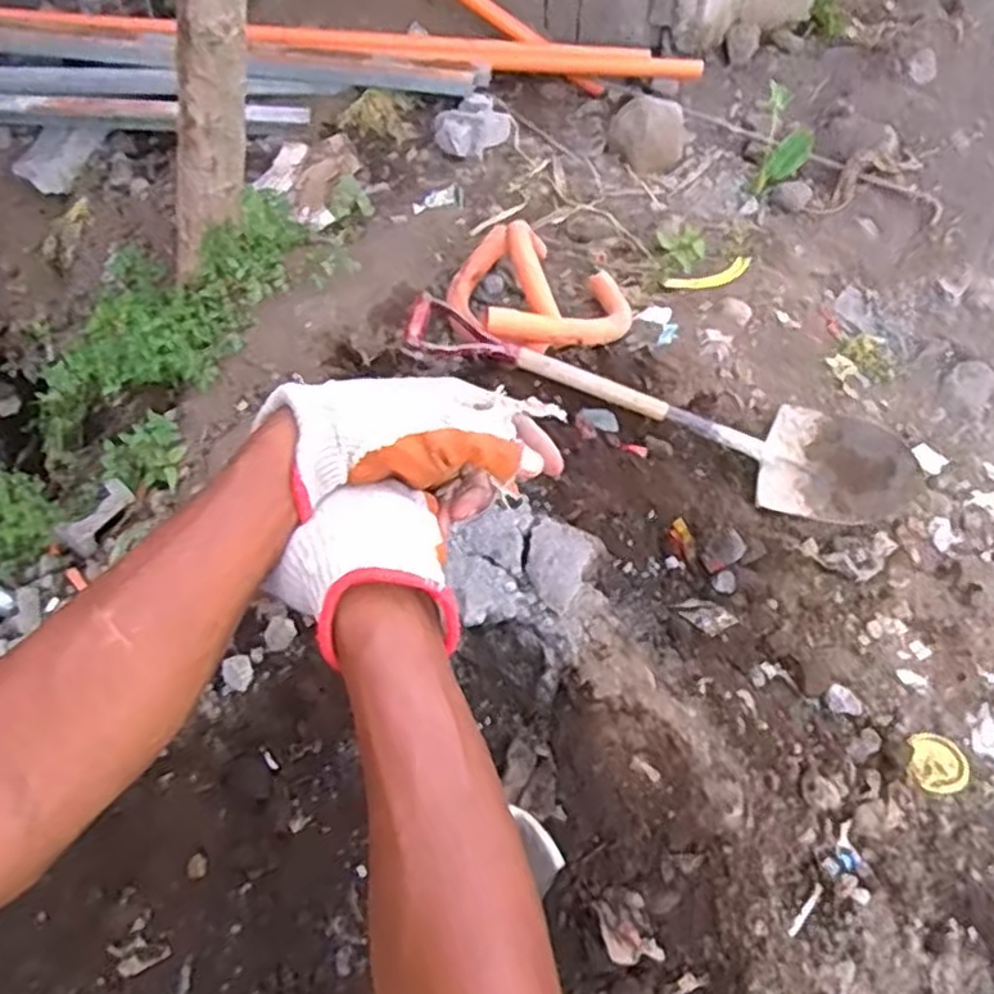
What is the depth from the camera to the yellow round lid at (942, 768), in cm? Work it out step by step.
Edge pixels: (907, 766), (970, 766)
Actual size parallel to the image plane ≈ 10.3 cm
Size in the image = 970 − 907 = 63 px
Focal length ≈ 840 px
Distance = focal length × actual size ÷ size in the image = 840 × 10.3 ÷ 63 = 137.3 cm
